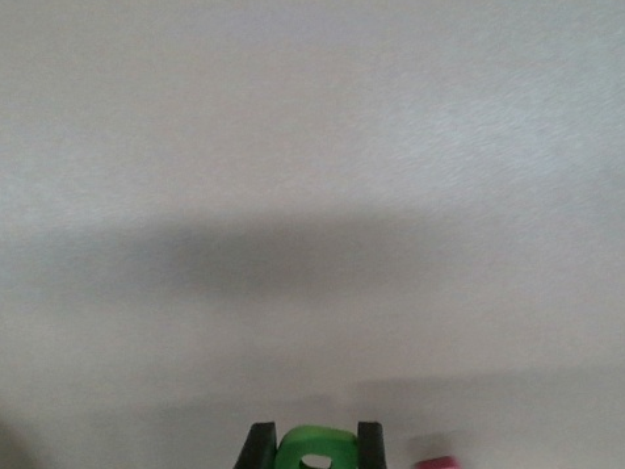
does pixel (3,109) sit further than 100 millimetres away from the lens yes
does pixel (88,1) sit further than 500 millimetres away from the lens no
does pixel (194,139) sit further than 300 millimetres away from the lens no
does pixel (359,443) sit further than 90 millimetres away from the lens yes
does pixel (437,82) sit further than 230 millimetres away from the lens no
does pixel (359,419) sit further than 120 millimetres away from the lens yes
